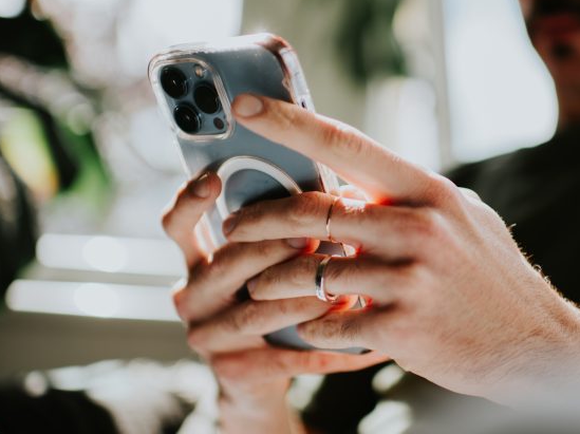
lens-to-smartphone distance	14.0 in.
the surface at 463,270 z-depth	11.9 in.
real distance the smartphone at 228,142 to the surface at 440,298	4.8 in.
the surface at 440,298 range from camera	11.8 in.
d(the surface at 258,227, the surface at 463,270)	3.4 in.
